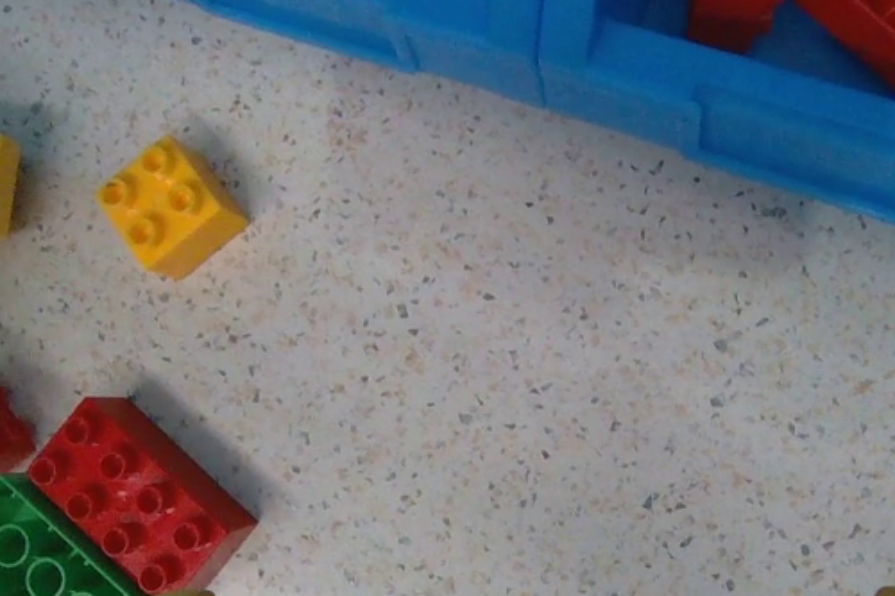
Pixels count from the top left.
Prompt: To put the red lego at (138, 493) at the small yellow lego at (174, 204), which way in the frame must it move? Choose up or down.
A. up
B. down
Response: A. up

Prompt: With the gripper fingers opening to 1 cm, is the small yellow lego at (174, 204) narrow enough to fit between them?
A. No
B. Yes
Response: A. No

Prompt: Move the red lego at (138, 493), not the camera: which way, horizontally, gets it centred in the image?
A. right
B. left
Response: A. right

